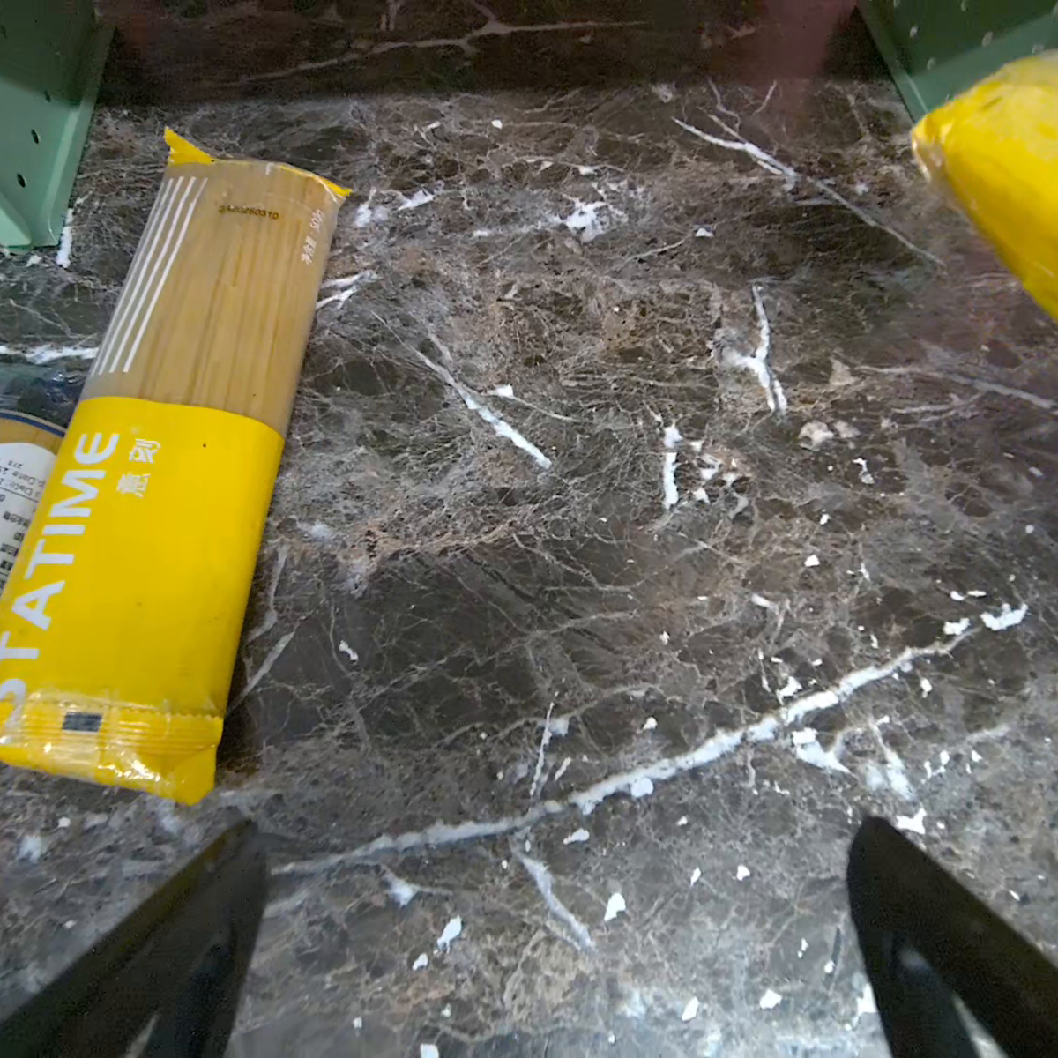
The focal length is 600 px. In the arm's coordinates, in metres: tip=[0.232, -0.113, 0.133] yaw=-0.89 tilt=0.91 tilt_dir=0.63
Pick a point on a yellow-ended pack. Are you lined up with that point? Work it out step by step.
Yellow-ended pack: pixel (96, 689)
Going straight down, the gripper lands at: (526, 833)
Error right in the picture ≈ -0.139 m
Error up in the picture ≈ 0.041 m
Picture right, in the arm's axes = (cos(yaw), sin(yaw)) = (cos(-0.89), sin(-0.89)) = (0.629, -0.777)
Picture up, in the arm's axes = (-sin(yaw), cos(yaw)) = (0.777, 0.629)
Move = error right × picture right + error up × picture up = -0.139 × (0.629, -0.777) + 0.041 × (0.777, 0.629) = (-0.056, 0.134) m
Target = tip + move = (0.232, -0.113) + (-0.056, 0.134) = (0.176, 0.021) m
Length of the move = √((-0.056)² + 0.134²) = 0.145 m
Lined up (within 0.02 m)? 0.145 ≥ 0.02, so no
